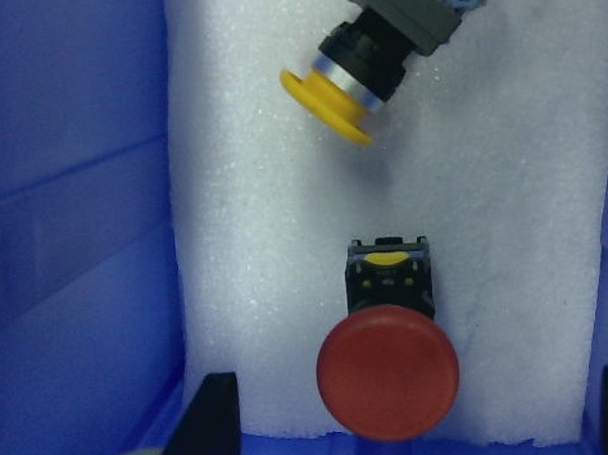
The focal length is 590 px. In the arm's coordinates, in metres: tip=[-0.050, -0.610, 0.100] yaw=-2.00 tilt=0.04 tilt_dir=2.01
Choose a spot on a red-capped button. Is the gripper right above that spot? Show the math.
Red-capped button: pixel (388, 380)
Going straight down, the gripper lands at: (415, 385)
Error right in the picture ≈ -0.007 m
Error up in the picture ≈ 0.004 m
Picture right, in the arm's axes = (cos(yaw), sin(yaw)) = (cos(-2.00), sin(-2.00)) = (-0.416, -0.909)
Picture up, in the arm's axes = (-sin(yaw), cos(yaw)) = (0.909, -0.416)
Move = error right × picture right + error up × picture up = -0.007 × (-0.416, -0.909) + 0.004 × (0.909, -0.416) = (0.007, 0.005) m
New position = tip + move = (-0.050, -0.610) + (0.007, 0.005) = (-0.043, -0.605) m
Length of the move = √(0.007² + 0.005²) = 0.009 m
Lined up (within 0.02 m)? 0.009 < 0.02, so yes
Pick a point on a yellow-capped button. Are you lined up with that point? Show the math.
Yellow-capped button: pixel (390, 55)
Going straight down, the gripper lands at: (415, 385)
Error right in the picture ≈ -0.005 m
Error up in the picture ≈ 0.090 m
Picture right, in the arm's axes = (cos(yaw), sin(yaw)) = (cos(-2.00), sin(-2.00)) = (-0.416, -0.909)
Picture up, in the arm's axes = (-sin(yaw), cos(yaw)) = (0.909, -0.416)
Move = error right × picture right + error up × picture up = -0.005 × (-0.416, -0.909) + 0.090 × (0.909, -0.416) = (0.084, -0.033) m
New position = tip + move = (-0.050, -0.610) + (0.084, -0.033) = (0.034, -0.643) m
Length of the move = √(0.084² + (-0.033)²) = 0.090 m
Lined up (within 0.02 m)? 0.090 ≥ 0.02, so no
